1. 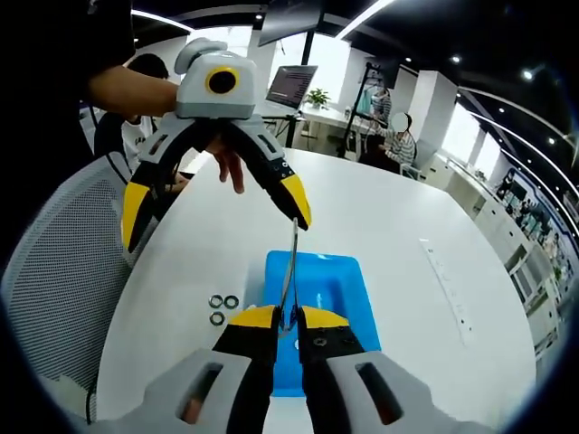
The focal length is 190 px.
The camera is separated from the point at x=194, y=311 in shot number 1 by 198 millimetres.
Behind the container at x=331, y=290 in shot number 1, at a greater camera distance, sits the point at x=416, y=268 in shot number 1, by 67 millimetres.
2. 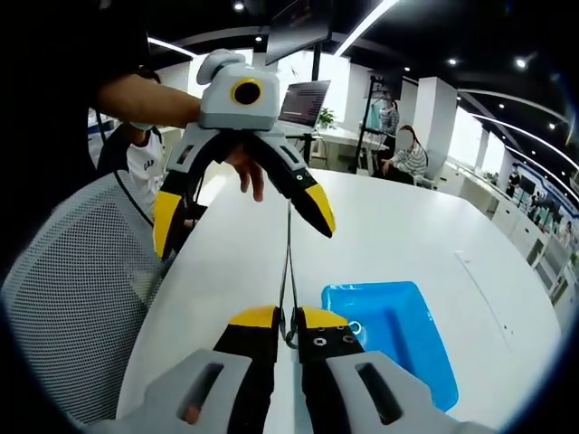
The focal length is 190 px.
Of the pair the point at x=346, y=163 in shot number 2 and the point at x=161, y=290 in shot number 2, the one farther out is the point at x=346, y=163 in shot number 2.
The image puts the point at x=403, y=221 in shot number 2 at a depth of 425 millimetres.
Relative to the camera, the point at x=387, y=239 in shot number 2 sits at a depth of 357 millimetres.
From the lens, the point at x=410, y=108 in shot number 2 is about 3212 millimetres away.
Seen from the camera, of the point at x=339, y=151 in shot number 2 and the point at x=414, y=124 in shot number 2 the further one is the point at x=414, y=124 in shot number 2.
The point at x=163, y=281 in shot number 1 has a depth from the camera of 215 millimetres.
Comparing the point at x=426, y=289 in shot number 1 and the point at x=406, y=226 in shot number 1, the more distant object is the point at x=406, y=226 in shot number 1.
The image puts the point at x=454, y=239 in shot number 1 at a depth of 455 millimetres.
